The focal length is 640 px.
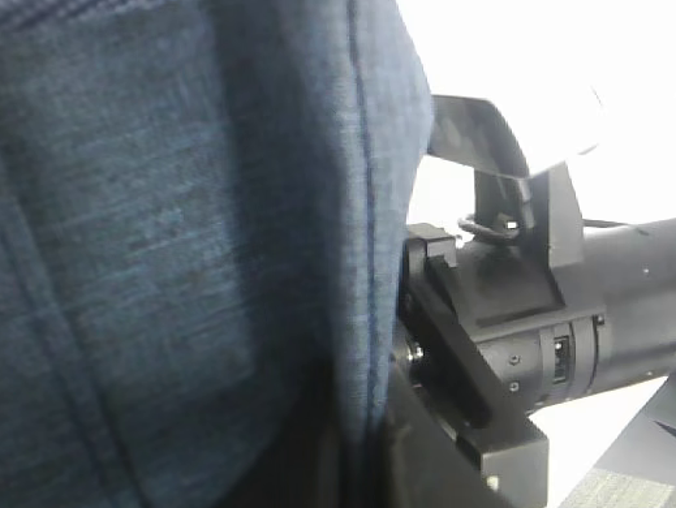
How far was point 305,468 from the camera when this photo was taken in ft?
0.270

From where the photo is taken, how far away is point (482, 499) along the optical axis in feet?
0.247

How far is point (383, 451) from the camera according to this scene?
87mm

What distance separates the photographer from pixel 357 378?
9.7 cm

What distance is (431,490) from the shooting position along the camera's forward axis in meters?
0.077

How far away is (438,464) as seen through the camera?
0.272ft

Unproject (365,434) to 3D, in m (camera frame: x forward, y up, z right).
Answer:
(0.095, -0.027, 0.004)

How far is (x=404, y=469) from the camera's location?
0.081 m

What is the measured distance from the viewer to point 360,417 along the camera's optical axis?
0.313 feet

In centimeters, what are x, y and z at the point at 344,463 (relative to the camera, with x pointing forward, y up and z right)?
(8.9, -2.9, 0.1)

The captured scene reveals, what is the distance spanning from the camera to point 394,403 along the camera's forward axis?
9.8cm
